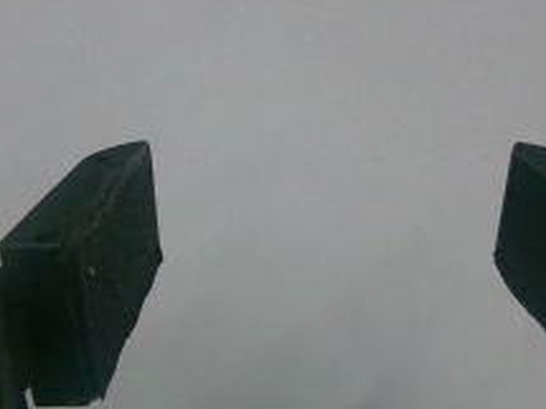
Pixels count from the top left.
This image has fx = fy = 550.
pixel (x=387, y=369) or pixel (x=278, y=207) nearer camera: Pixel (x=387, y=369).
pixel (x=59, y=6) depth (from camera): 11.8 in.
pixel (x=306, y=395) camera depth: 6.2 in.
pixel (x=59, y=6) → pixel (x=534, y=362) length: 11.1 in.
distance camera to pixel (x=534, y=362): 6.4 in.
